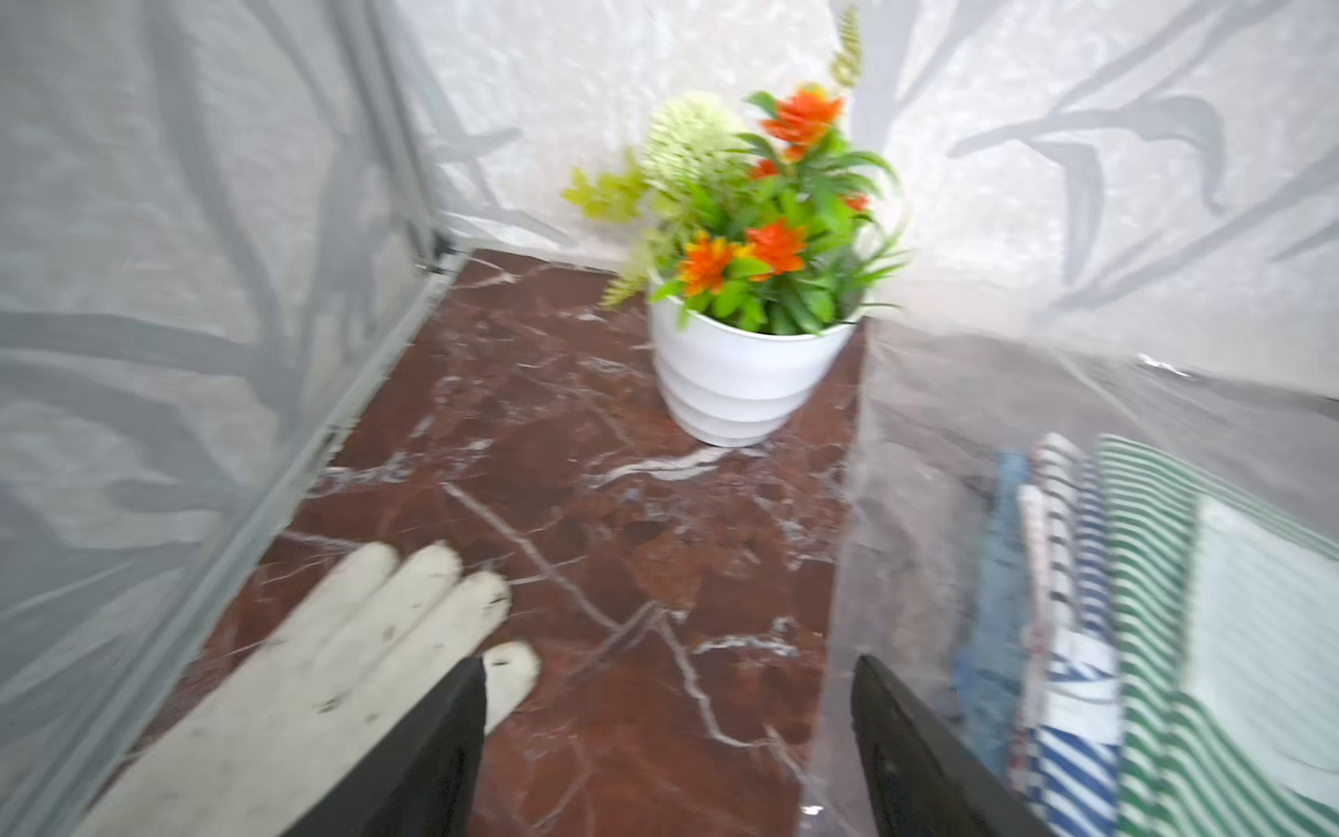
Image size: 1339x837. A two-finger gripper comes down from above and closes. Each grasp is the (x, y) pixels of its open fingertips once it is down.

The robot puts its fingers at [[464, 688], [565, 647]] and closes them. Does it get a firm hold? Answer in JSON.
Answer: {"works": true}

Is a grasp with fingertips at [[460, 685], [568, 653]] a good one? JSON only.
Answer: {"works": true}

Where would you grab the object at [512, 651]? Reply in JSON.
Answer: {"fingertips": [[472, 694], [561, 659]]}

